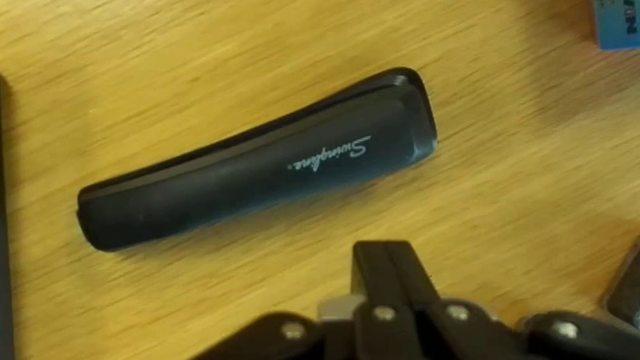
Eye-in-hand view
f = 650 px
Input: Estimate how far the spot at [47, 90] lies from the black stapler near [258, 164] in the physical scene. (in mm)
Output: 113 mm
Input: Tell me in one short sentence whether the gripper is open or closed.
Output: The gripper appears to be closed.
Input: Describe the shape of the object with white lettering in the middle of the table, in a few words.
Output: Long and narrow with rounded ends
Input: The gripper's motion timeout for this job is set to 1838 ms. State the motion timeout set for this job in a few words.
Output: 1838 ms
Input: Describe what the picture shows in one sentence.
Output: A black Swingline stapler lies on a light wooden surface in front of a black gripper, with parts of a few other objects at the edges of the view.
